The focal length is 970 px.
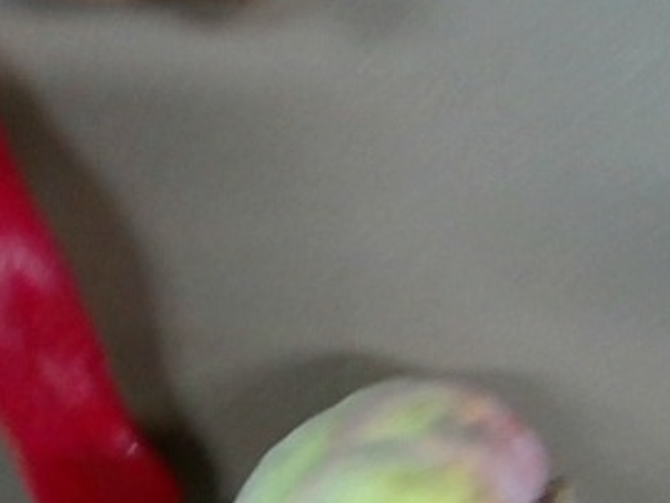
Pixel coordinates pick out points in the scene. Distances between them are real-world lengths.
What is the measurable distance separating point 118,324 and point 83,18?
2.69 inches

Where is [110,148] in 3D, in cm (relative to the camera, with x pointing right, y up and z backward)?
(-5.0, 2.3, -21.0)

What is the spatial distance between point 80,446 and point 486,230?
0.096 m

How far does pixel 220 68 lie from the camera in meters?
0.206

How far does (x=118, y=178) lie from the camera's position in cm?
21.1

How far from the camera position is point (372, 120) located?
0.673ft

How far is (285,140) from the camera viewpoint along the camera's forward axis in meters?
0.207

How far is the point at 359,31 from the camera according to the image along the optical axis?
202mm

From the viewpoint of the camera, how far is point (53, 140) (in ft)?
0.691

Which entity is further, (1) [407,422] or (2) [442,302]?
(2) [442,302]

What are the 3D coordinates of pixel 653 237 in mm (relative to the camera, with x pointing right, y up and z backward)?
(64, 3, -206)

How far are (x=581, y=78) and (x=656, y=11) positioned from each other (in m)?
0.018

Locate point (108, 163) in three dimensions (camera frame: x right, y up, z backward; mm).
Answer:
(-51, 20, -211)

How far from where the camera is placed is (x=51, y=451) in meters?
0.190

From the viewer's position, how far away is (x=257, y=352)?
0.215 metres

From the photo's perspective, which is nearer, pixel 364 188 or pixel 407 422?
pixel 407 422

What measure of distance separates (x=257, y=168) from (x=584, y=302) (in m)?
0.074

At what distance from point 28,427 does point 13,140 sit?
0.215 feet

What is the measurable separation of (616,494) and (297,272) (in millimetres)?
85

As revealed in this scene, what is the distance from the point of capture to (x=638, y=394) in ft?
0.695
